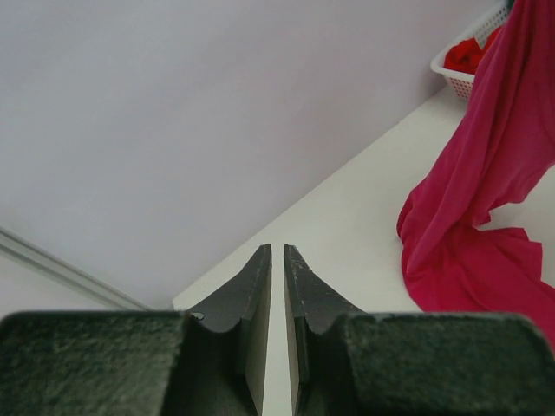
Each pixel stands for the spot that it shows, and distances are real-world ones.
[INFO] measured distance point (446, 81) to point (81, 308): 91.0 cm
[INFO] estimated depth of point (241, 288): 9.6 cm
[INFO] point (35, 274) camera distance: 59.4 cm
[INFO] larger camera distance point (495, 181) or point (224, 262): Point (224, 262)
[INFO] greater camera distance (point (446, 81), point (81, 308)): Point (446, 81)
